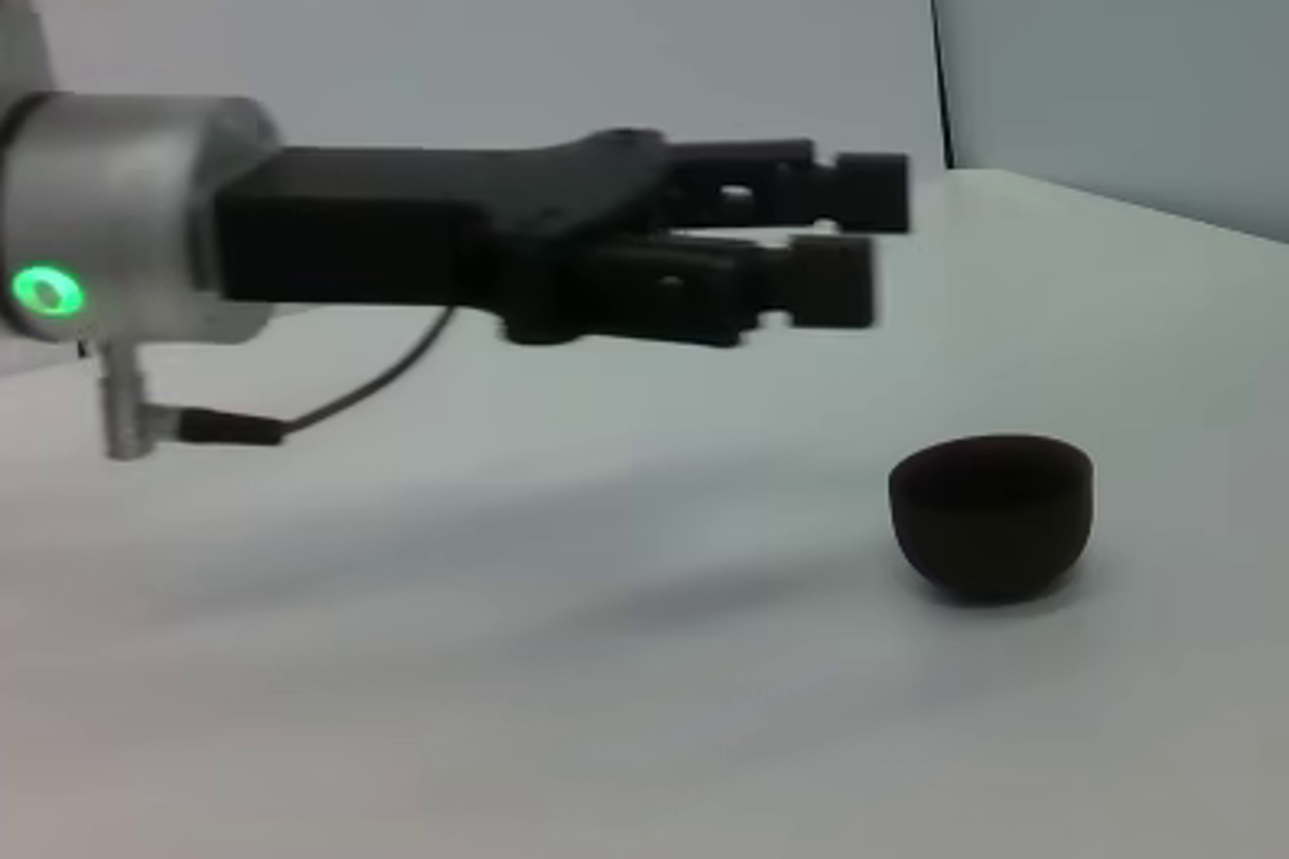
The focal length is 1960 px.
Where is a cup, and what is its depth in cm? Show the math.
Position in the image: (994, 515)
Edges: (893, 520), (1092, 520)
Size in the image = 1092 - 893 = 199 px
Actual size ≈ 4.8 cm
Depth = focal length × actual size / size in the image = 1960 × 4.8 / 199 = 47.3 cm
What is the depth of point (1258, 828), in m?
0.376
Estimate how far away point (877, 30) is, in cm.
92.6
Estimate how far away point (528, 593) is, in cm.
51.4
